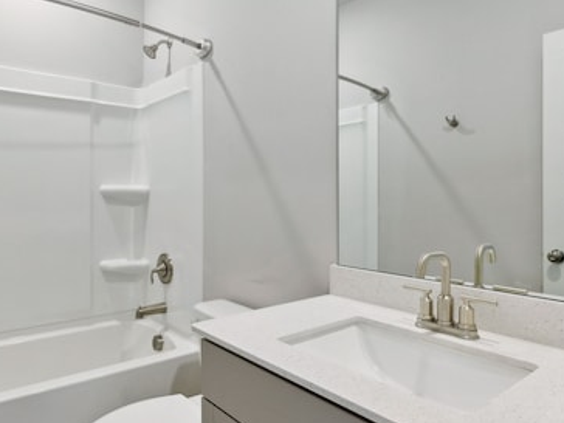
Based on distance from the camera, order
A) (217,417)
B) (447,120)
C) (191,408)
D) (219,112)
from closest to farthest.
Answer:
(217,417), (447,120), (191,408), (219,112)

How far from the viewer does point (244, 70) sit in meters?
1.80

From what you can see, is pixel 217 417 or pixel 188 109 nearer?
pixel 217 417

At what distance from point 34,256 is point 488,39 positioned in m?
2.31

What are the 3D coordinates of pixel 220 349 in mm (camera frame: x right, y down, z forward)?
(-160, 345, 1005)

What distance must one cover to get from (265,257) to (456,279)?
78 centimetres

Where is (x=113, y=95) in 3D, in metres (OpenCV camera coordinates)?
(-1.08, -0.74, 2.43)

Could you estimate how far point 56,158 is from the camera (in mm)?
2218

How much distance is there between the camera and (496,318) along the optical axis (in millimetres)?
1086

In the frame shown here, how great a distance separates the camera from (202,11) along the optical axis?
6.73 ft

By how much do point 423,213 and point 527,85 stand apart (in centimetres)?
42

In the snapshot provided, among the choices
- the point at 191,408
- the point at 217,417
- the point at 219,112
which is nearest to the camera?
the point at 217,417

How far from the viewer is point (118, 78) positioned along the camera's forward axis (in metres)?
2.52

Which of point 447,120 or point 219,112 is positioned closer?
point 447,120

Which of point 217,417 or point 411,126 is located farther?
point 411,126

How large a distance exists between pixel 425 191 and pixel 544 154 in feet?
1.02

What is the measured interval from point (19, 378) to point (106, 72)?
1.86 meters

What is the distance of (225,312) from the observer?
1724 mm

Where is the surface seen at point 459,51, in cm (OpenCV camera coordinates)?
(49, -45, 119)

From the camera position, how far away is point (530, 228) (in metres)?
1.07

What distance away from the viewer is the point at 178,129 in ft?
7.28

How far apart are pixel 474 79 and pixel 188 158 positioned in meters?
1.43

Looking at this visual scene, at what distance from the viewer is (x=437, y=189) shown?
1241mm
